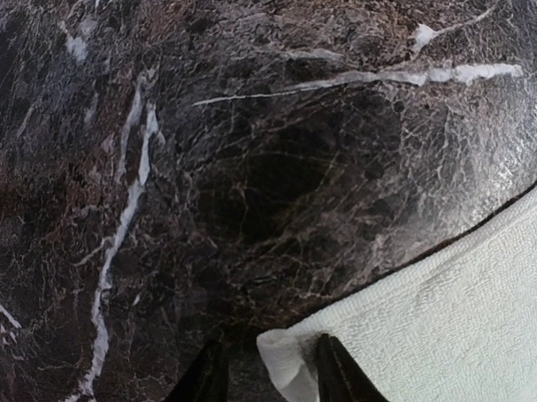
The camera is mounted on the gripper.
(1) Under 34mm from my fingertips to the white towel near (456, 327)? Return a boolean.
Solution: False
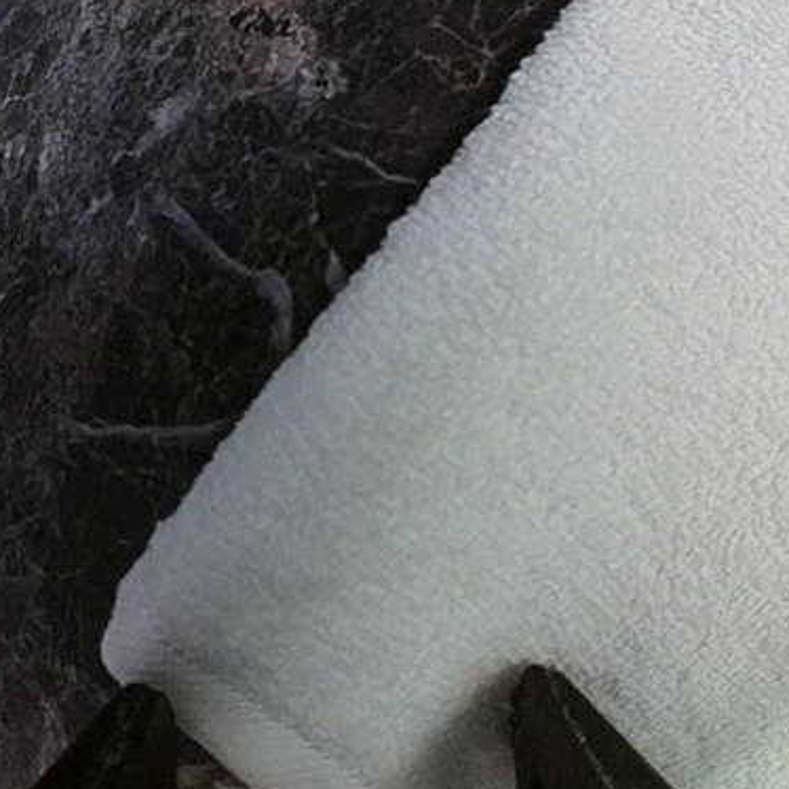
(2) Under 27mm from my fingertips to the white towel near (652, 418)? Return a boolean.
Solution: False
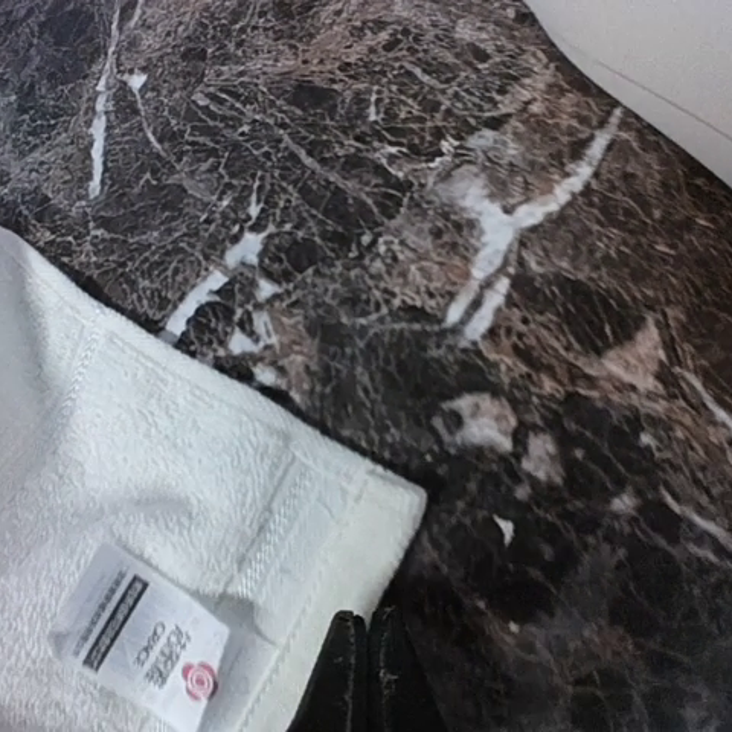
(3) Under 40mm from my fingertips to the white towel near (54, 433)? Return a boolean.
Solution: False
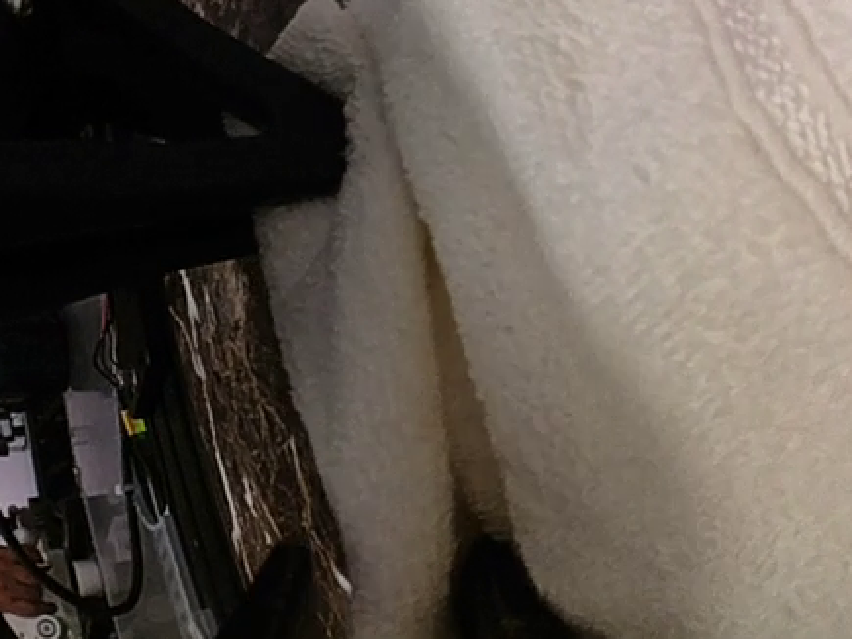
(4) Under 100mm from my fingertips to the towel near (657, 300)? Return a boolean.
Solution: True
